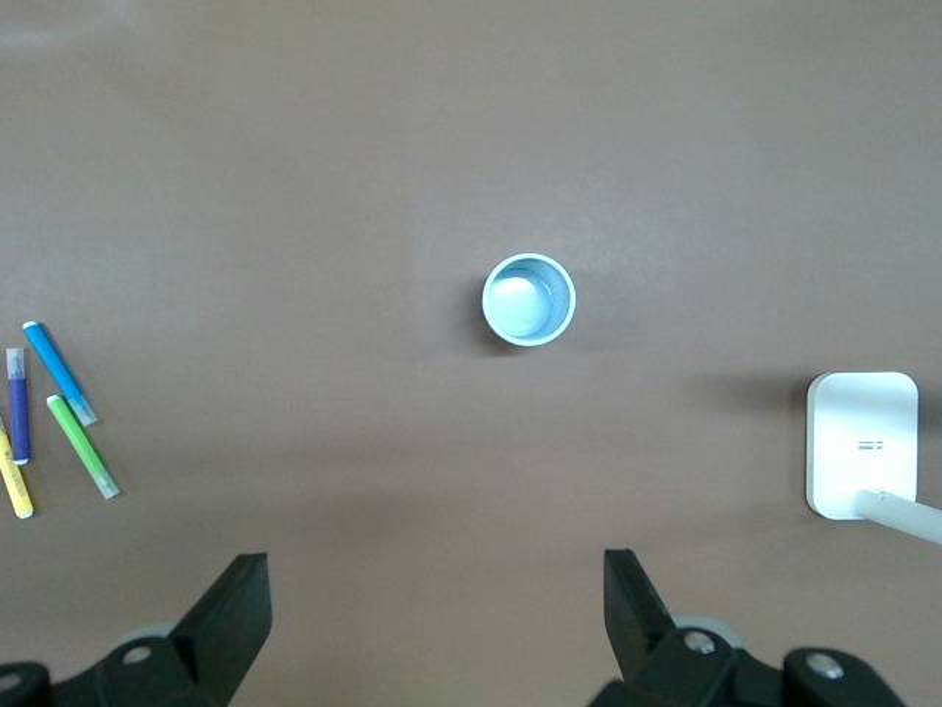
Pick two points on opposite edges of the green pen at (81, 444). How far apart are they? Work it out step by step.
Real size ≈ 13.2 cm
Endpoints: (51, 395), (113, 495)
Size in the image = sqrt((113 - 51)^2 + (495 - 395)^2) = 118 px
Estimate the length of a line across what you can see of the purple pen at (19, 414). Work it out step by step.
Real size ≈ 13.1 cm
Endpoints: (15, 347), (22, 464)
Size in the image = sqrt((22 - 15)^2 + (464 - 347)^2) = 117 px
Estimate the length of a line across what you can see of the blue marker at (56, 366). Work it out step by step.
Real size ≈ 13.1 cm
Endpoints: (28, 321), (91, 423)
Size in the image = sqrt((91 - 28)^2 + (423 - 321)^2) = 120 px
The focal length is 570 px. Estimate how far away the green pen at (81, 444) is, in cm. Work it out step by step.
Distance = focal length * real size / size in the image = 570 * 13.2 / 118 = 63.8 cm
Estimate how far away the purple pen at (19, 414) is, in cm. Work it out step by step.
Distance = focal length * real size / size in the image = 570 * 13.1 / 117 = 63.8 cm
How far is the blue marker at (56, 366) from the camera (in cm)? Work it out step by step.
Distance = focal length * real size / size in the image = 570 * 13.1 / 120 = 62.2 cm
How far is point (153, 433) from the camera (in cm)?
64.9
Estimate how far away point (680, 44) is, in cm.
63.5
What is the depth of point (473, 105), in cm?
63.6
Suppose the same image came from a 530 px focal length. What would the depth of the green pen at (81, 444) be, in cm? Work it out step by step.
Distance = focal length * real size / size in the image = 530 * 13.2 / 118 = 59.3 cm
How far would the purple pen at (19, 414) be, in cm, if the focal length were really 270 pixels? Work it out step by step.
Distance = focal length * real size / size in the image = 270 * 13.1 / 117 = 30.2 cm
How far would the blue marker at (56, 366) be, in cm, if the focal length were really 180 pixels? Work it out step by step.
Distance = focal length * real size / size in the image = 180 * 13.1 / 120 = 19.6 cm
